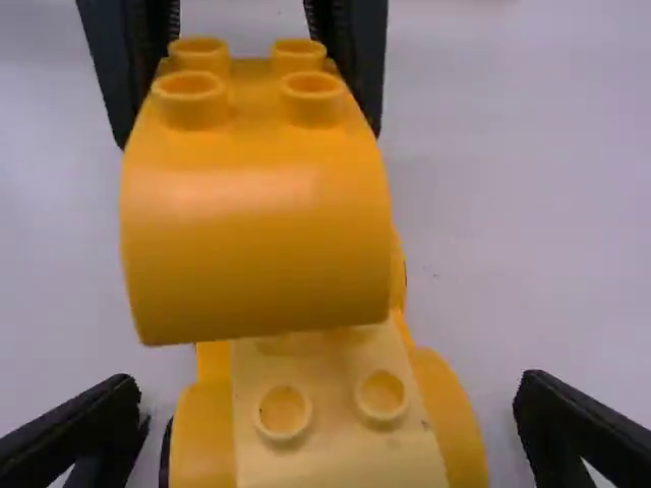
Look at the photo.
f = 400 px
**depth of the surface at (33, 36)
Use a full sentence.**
The surface at (33, 36) lies at roughly 255 millimeters from the camera.

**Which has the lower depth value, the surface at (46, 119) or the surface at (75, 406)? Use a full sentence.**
Depth-wise, of the surface at (46, 119) and the surface at (75, 406), the nearer is the surface at (75, 406).

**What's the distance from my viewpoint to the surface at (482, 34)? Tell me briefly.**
The surface at (482, 34) sits 301 millimeters from the camera.

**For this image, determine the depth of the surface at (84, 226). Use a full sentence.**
By my estimate, the surface at (84, 226) is 146 millimeters from the camera.

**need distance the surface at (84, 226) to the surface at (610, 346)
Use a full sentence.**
The straight-line distance between the surface at (84, 226) and the surface at (610, 346) is 183 millimeters.

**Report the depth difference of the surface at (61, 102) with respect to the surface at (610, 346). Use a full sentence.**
Depth-wise, the surface at (61, 102) exceeds the surface at (610, 346) by 80 millimeters.

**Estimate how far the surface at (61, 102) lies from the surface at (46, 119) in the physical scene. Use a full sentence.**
distance from the surface at (46, 119) to the surface at (61, 102) is roughly 16 millimeters

